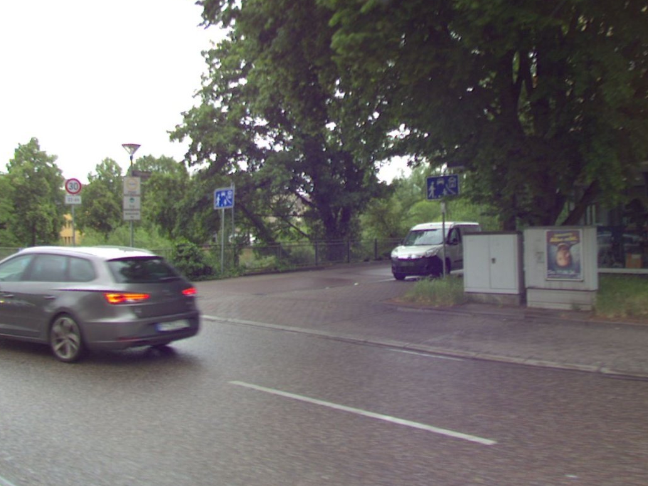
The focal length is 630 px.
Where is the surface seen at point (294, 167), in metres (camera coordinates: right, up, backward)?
(-1.24, 3.00, -25.65)

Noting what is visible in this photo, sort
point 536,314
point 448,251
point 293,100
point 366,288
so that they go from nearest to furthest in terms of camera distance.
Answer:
point 536,314 < point 293,100 < point 366,288 < point 448,251

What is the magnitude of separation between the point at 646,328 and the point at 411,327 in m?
3.55

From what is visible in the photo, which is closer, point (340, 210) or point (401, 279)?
point (401, 279)

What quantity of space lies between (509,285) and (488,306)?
1.85 ft

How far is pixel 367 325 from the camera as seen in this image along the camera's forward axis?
36.1 ft

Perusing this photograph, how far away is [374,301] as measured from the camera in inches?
540

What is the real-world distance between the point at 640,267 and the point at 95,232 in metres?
70.0

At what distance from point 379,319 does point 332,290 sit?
17.9 ft

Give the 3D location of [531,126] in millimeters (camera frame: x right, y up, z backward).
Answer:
(3817, 2113, -11828)

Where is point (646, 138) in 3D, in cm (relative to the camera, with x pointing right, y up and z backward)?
(533, 169, -1071)

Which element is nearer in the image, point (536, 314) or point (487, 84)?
point (536, 314)

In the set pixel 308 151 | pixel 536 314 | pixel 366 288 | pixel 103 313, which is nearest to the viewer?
pixel 103 313

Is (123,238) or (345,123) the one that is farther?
(123,238)

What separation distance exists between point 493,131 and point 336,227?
780 inches

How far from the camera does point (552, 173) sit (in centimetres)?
1232

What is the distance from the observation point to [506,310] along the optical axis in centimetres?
1168

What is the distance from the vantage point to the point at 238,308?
313 inches

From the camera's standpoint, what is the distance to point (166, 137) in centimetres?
2558

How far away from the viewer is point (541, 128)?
13.1m

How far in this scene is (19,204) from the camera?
6959cm

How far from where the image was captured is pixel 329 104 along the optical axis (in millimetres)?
13793

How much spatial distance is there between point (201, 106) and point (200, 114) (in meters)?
0.56
